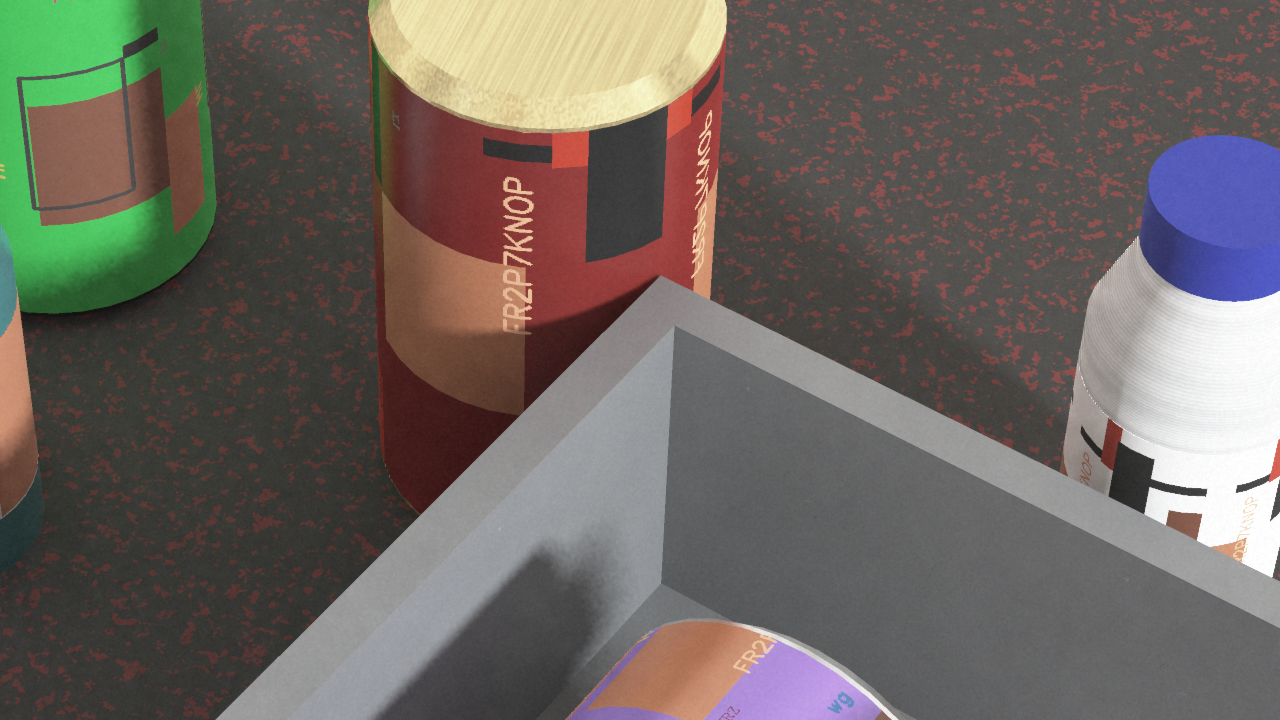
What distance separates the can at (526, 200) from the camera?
656 millimeters
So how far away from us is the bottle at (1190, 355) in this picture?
652 millimeters
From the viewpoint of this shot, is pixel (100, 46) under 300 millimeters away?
no
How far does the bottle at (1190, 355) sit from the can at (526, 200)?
123 millimeters
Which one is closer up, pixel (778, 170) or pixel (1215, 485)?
pixel (1215, 485)
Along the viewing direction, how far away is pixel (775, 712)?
603 millimeters
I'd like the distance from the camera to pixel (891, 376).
769 millimeters
